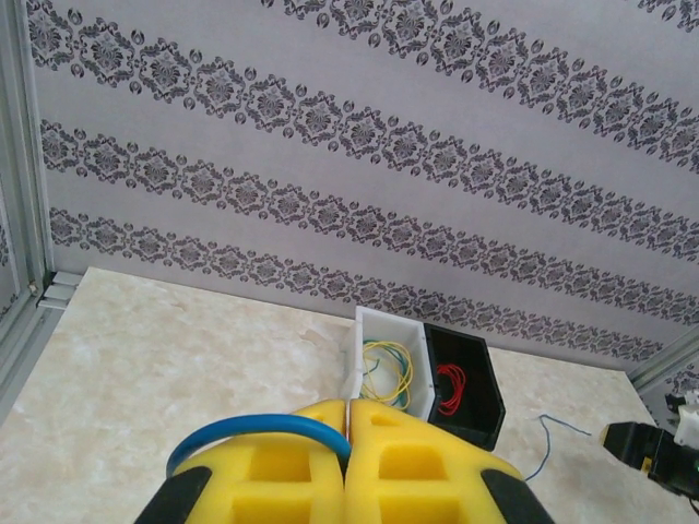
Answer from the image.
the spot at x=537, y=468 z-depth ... 69.1 centimeters.
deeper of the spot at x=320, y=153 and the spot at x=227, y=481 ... The spot at x=320, y=153.
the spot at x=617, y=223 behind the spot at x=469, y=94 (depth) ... 15.3 centimeters.
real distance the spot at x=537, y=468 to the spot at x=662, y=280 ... 41.0 centimeters.
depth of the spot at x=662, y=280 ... 77.1 centimeters.
